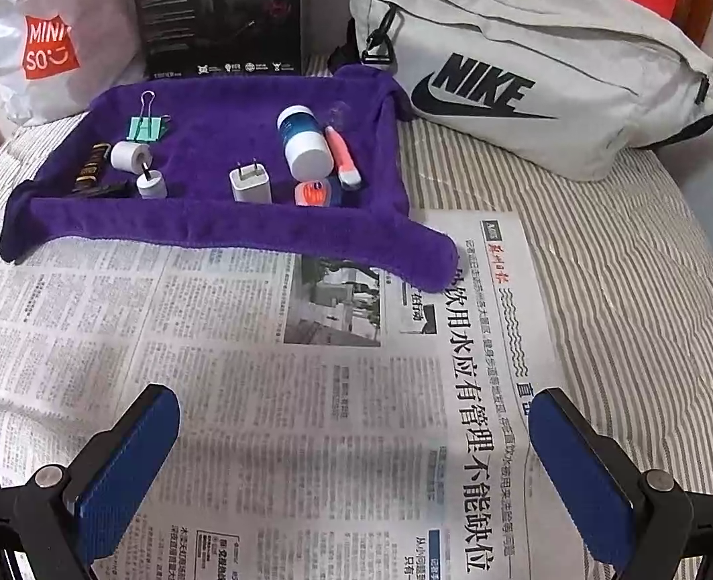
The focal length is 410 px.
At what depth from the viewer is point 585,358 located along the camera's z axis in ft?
0.820

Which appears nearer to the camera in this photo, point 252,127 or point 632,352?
point 632,352

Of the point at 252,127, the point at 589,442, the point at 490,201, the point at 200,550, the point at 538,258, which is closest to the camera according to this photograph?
the point at 589,442

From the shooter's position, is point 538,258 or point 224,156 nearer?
point 538,258

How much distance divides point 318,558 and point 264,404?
0.302 feet

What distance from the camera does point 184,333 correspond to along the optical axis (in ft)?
0.823

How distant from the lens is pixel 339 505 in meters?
0.193

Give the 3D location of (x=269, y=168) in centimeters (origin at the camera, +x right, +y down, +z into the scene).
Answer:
(-7.7, -10.6, 34.5)

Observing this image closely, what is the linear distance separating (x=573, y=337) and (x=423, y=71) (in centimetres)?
27.6

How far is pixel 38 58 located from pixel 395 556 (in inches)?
23.02

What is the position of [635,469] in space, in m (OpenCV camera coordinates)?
(0.059, 0.039, 0.067)

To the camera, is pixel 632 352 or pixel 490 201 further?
pixel 490 201

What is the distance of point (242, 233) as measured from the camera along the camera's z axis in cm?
28.3

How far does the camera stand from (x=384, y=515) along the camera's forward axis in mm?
191

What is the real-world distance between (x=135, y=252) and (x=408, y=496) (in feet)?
0.851

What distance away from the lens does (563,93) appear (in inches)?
11.83

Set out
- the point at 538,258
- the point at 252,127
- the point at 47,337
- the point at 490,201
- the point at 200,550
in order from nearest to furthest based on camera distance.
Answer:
the point at 200,550, the point at 47,337, the point at 538,258, the point at 490,201, the point at 252,127

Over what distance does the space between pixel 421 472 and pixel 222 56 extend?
48.9cm

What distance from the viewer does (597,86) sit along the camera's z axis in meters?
0.286

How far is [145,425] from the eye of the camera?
0.086 m

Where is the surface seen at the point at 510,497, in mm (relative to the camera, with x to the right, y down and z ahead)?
(85, 115, 196)

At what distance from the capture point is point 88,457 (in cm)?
6.9

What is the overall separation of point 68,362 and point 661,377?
0.421 meters
